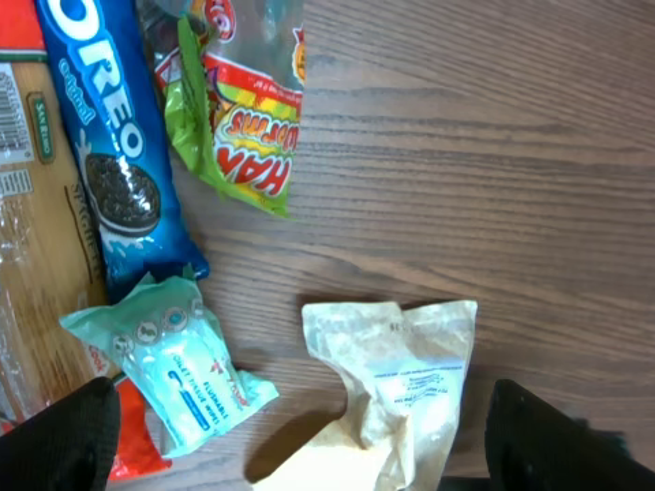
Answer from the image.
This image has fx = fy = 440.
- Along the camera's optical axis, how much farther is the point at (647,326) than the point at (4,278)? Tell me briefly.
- Roughly 8 in farther from the camera.
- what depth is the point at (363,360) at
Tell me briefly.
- Around 13 in.
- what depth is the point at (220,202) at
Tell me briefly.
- The point at (220,202) sits about 11 in away.
